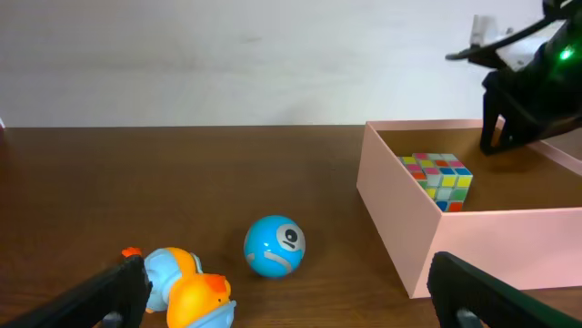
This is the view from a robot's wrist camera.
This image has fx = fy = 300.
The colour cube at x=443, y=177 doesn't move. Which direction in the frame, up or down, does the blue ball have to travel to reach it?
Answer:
up
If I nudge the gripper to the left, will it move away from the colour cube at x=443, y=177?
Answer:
yes
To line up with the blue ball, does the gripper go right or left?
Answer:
left
